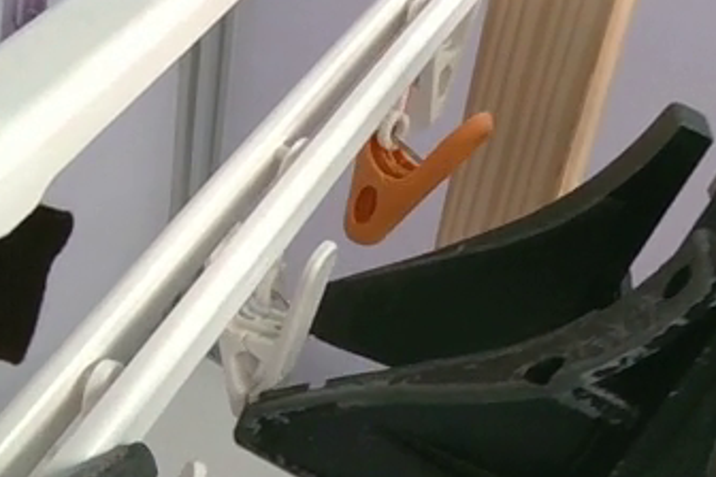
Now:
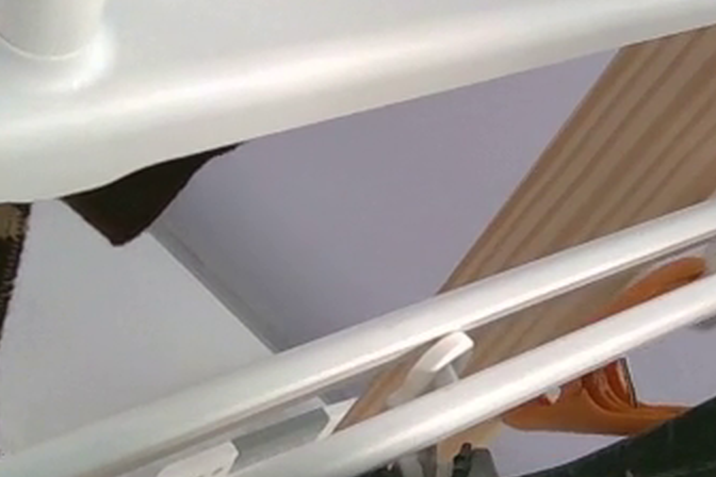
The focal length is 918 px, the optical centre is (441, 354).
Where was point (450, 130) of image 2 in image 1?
hidden
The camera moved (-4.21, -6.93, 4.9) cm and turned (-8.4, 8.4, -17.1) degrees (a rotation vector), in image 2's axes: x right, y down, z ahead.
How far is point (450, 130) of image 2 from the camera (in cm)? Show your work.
Same point in image 1: hidden, so can't triangulate
Depth by eye ≈ 67.6 cm
